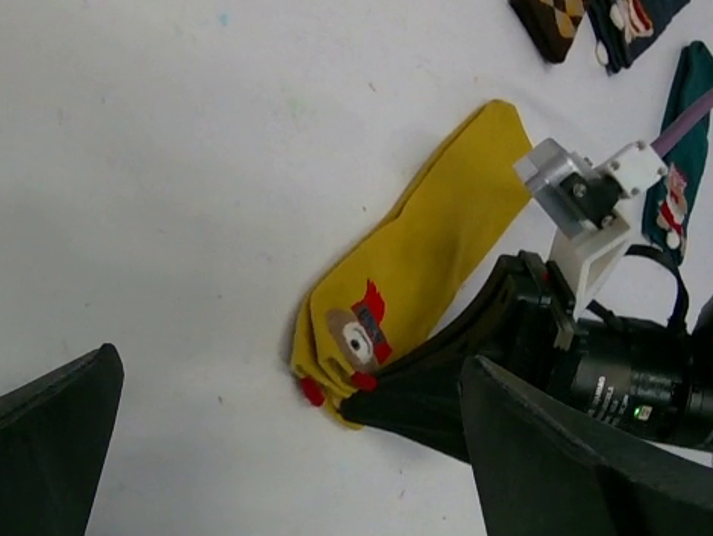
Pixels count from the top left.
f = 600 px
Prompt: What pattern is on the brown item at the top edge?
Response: A diamond or checkered pattern

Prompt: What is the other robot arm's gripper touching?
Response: A mustard yellow sock

Prompt: Estimate the camera's range to the sock at (437, 223). A rough figure will do. Tell me briefly.
Response: Estimated at 39 cm.

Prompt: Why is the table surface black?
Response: The table surface isn't black; it's white or light grey.

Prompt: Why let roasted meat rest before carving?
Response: Resting lets the juices settle back through the meat, so less runs out when it's cut.

